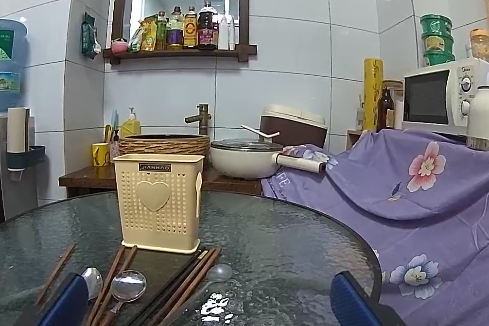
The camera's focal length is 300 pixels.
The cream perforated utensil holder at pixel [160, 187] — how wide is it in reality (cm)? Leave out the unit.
13.7

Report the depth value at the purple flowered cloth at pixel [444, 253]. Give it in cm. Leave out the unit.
51.8

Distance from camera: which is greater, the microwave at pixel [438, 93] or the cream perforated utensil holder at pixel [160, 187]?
microwave

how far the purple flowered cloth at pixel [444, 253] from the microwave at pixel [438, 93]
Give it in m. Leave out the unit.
0.591

